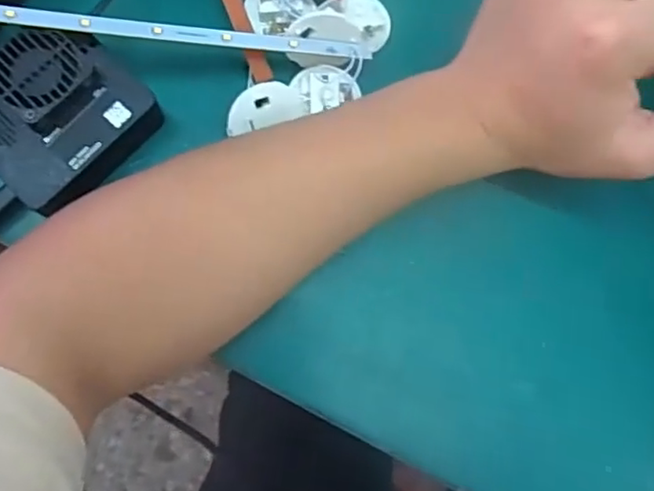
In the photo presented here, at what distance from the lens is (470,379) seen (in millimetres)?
310

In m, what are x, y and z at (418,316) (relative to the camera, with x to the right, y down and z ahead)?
(0.042, 0.032, 0.313)

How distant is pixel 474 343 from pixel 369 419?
6.1cm

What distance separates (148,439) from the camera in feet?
3.324

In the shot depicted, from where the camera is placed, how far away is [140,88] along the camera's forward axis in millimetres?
282

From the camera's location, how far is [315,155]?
27.1cm

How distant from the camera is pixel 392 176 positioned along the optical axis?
27.5 centimetres

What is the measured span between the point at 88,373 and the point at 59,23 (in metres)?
0.155

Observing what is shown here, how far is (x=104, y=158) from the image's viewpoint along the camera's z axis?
0.280 m

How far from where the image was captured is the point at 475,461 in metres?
0.308

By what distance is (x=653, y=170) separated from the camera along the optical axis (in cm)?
25.2

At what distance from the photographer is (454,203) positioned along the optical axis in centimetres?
30.8

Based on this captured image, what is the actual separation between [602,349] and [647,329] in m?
0.025

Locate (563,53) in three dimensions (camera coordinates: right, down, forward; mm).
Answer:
(87, -73, 234)

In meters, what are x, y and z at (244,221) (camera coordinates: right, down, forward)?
(-0.035, -0.011, 0.259)
